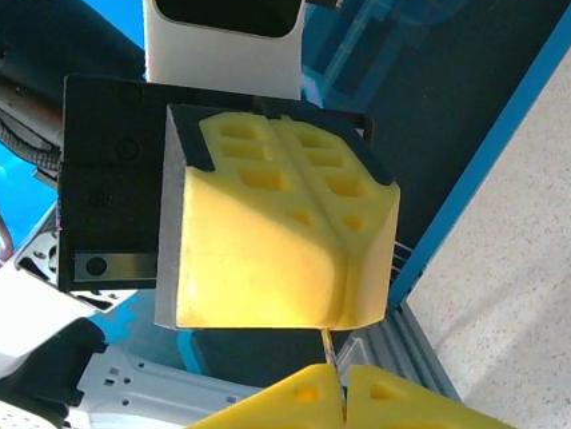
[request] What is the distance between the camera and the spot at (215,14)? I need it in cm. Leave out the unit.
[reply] 15.2
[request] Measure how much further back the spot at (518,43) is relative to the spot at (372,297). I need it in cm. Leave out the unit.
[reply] 59.0
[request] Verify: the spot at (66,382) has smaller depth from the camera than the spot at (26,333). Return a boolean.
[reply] false
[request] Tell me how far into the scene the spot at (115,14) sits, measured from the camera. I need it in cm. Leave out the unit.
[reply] 62.4
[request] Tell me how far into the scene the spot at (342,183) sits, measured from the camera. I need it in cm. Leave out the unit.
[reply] 11.9
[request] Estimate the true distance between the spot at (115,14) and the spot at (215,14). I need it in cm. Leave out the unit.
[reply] 53.4
